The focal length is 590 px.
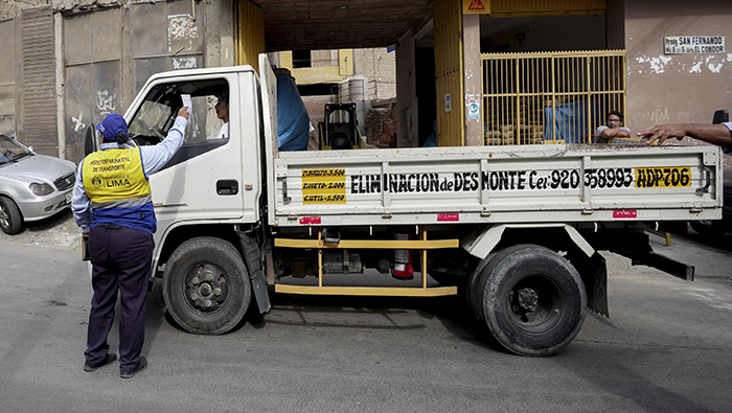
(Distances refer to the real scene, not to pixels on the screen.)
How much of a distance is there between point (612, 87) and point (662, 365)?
708 centimetres

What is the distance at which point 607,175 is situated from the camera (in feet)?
15.6

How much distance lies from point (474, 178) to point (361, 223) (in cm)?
100

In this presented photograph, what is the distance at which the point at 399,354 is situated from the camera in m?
4.73

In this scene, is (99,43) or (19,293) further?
(99,43)

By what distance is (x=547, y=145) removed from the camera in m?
5.33

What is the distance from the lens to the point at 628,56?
10.2 metres

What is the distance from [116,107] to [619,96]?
9414mm

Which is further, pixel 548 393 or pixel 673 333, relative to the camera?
pixel 673 333

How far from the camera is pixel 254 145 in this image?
4988 mm

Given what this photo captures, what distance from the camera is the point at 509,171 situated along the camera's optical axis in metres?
4.78

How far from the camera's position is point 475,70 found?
33.8ft

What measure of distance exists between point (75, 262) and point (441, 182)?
19.2 feet

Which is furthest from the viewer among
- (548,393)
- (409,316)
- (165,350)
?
(409,316)

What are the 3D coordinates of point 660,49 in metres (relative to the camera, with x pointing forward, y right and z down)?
(10.17, 5.11, -2.73)

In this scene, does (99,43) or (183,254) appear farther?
(99,43)

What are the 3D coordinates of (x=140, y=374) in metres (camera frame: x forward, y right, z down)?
(4.23, -1.63, 1.22)

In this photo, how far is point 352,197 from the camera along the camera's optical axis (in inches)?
193

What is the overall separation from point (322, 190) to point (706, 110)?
8390 millimetres

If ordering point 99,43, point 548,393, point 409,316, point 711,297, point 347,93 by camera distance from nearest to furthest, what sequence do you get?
point 548,393
point 409,316
point 711,297
point 99,43
point 347,93

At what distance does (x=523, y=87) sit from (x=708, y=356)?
6555mm

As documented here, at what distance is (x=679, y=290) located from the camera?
737 centimetres

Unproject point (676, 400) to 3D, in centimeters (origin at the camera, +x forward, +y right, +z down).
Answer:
(384, 203, 128)
